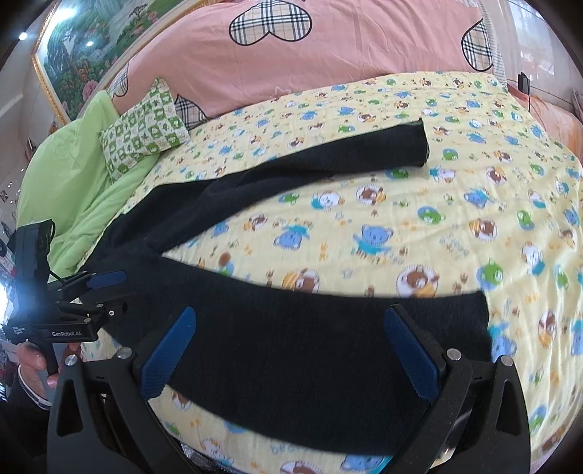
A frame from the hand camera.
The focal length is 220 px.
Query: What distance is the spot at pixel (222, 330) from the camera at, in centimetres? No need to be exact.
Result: about 18 cm
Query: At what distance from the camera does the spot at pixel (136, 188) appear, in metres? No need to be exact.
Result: about 0.58 m
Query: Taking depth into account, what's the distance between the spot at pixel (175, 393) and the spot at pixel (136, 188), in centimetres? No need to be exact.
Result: about 64 cm
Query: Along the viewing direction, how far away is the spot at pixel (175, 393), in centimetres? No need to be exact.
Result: about 15 cm
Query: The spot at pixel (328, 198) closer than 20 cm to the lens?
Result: no
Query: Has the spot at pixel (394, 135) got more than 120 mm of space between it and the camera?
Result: yes
